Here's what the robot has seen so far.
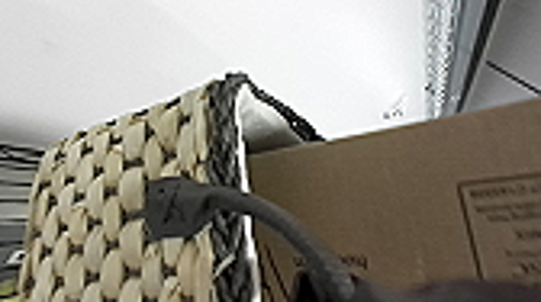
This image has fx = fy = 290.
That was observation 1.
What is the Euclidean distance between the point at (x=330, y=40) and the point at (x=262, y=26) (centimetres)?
24.9
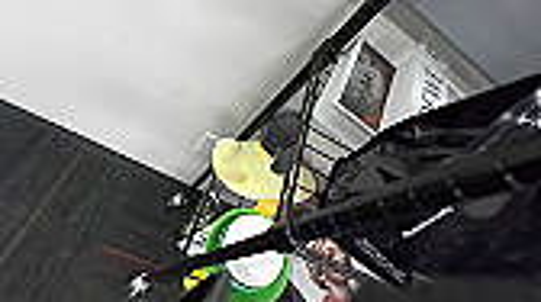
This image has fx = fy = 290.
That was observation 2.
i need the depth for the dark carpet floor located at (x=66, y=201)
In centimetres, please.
103.5
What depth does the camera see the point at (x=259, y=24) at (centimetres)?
53.1
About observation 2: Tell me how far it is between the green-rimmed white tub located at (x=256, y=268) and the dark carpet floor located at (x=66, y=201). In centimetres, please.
82.8
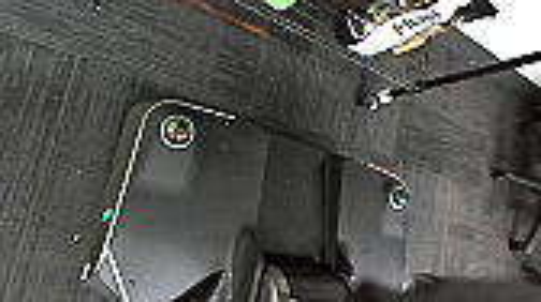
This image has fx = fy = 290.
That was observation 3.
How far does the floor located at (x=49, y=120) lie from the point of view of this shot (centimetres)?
60.7
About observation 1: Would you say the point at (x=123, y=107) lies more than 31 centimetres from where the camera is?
Yes
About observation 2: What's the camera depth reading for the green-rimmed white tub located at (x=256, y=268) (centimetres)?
60.1
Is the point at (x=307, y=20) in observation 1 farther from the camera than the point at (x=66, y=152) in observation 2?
No
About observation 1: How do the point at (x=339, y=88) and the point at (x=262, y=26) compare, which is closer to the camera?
point at (x=262, y=26)
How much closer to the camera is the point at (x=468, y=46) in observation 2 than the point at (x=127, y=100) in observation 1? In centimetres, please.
9.4
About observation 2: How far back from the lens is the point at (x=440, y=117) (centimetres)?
26.1
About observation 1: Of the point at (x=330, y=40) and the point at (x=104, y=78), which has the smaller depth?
point at (x=104, y=78)
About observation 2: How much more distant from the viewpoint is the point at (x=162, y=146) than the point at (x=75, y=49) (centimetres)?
28.0
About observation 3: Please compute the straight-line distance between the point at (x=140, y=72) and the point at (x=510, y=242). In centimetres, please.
193.3
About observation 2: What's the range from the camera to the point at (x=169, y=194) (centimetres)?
119.8
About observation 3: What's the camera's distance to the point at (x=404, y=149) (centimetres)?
114.6
